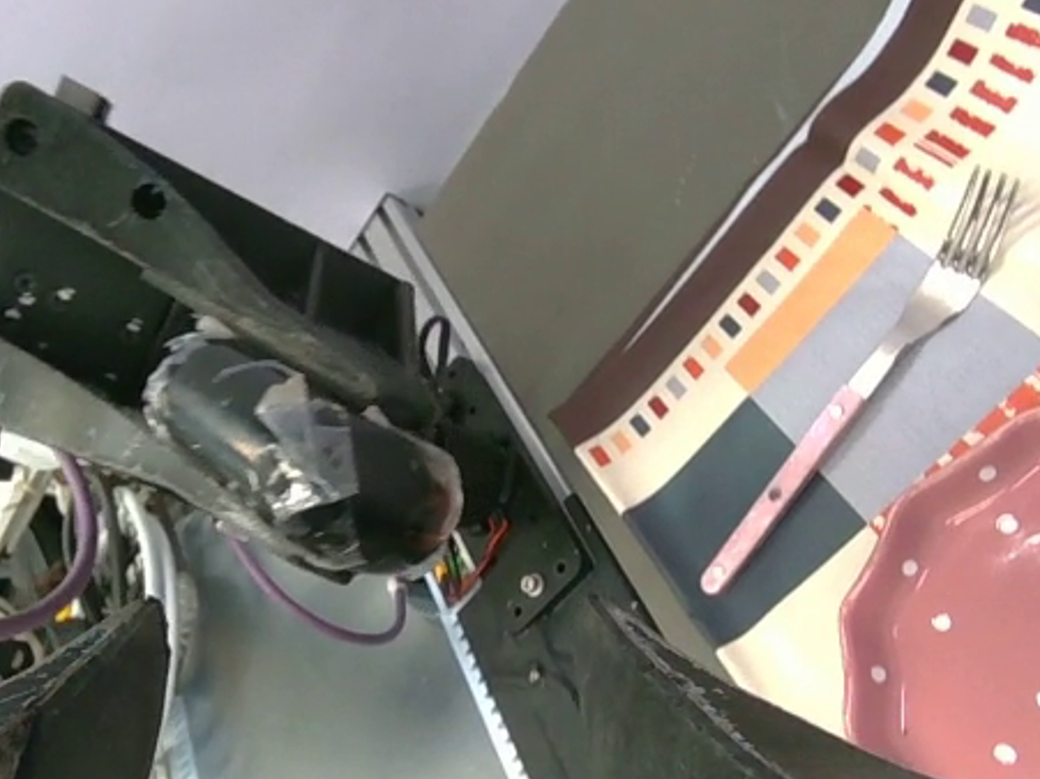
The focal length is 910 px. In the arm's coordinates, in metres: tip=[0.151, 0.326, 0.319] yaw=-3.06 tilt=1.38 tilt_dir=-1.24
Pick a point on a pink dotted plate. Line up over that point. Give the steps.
Pink dotted plate: pixel (988, 614)
Where the gripper would land: (1008, 754)
Error right in the image ≈ 0.005 m (as if seen from straight overhead; perspective puts the point's pixel left of the landing spot)
Error up in the image ≈ 0.051 m
Image right, in the arm's axes = (cos(yaw), sin(yaw)) = (cos(-3.06), sin(-3.06)) = (-0.997, -0.082)
Image up, in the arm's axes = (-sin(yaw), cos(yaw)) = (0.082, -0.997)
Move = error right * image right + error up * image up = 0.005 * (-0.997, -0.082) + 0.051 * (0.082, -0.997) = (-0.001, -0.051) m
Target = tip + move = (0.151, 0.326) + (-0.001, -0.051) = (0.150, 0.275) m
Distance to move = sqrt((-0.001)^2 + (-0.051)^2) = 0.051 m
Lined up before the move (within 0.02 m)? 0.051 >= 0.02, so no
